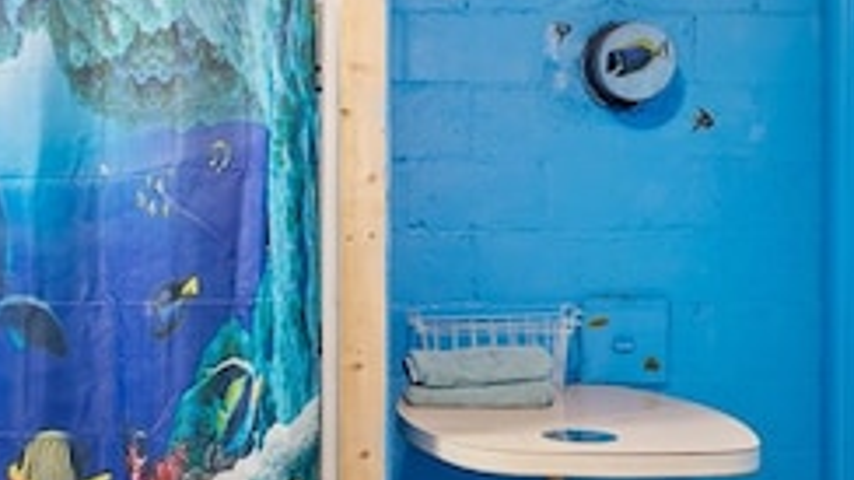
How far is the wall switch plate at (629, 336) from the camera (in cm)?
293.8
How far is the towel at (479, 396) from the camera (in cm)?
246.9
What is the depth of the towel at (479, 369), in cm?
250.4
